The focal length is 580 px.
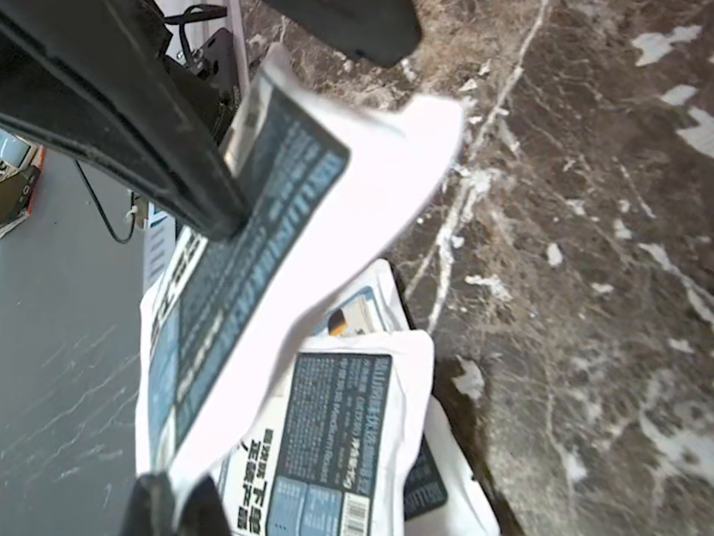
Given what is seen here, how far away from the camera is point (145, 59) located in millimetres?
99

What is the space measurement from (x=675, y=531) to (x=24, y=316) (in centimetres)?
54.4

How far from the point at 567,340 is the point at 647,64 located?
4.23 inches

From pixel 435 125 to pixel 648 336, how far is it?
17.2 centimetres

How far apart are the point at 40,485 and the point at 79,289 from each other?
15.5 centimetres

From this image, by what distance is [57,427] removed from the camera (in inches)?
17.21

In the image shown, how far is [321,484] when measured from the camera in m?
0.26

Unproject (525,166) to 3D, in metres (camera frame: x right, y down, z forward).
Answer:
(0.068, -0.043, 0.282)

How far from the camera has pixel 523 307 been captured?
264mm

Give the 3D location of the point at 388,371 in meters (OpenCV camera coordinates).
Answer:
(0.009, 0.038, 0.259)

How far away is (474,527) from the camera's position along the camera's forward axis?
239mm

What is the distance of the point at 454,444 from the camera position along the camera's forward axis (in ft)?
0.83

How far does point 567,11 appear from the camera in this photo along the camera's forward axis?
11.61 inches

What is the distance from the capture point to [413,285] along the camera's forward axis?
11.65 inches

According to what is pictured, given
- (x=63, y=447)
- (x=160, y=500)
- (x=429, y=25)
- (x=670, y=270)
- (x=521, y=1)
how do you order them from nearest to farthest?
(x=160, y=500), (x=670, y=270), (x=521, y=1), (x=429, y=25), (x=63, y=447)

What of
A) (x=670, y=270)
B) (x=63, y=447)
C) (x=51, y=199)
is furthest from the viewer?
(x=51, y=199)

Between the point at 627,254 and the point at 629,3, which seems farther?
the point at 629,3

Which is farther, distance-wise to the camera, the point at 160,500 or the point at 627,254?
the point at 627,254

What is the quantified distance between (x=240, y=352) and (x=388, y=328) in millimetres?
187

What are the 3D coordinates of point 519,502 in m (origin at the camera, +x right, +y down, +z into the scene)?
(0.051, 0.074, 0.243)

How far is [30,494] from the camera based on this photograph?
0.43 meters

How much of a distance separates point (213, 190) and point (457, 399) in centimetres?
18.3

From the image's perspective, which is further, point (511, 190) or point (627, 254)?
point (511, 190)
